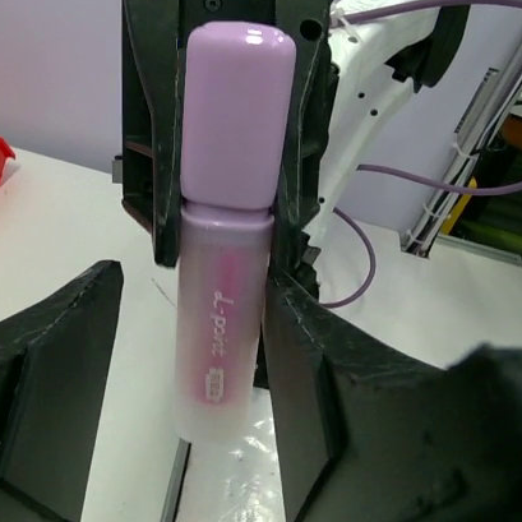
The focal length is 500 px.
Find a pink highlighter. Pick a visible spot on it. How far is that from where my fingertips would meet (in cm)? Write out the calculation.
Where the fingertips would meet: at (187, 276), depth ≈ 14.9 cm
Pink highlighter: at (240, 63), depth ≈ 10.6 cm
Ahead = object depth − fingertip depth = 10.6 − 14.9 = -4.3 cm
Right of the fingertips ≈ 1.3 cm
Down from the fingertips ≈ -5.0 cm
Distance = √(ahead² + right² + down²) = √((-4.3)² + 1.3² + (-5.0)²) = 6.7 cm
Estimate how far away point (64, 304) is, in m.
0.11
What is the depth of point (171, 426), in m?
0.49
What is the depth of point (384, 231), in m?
0.85
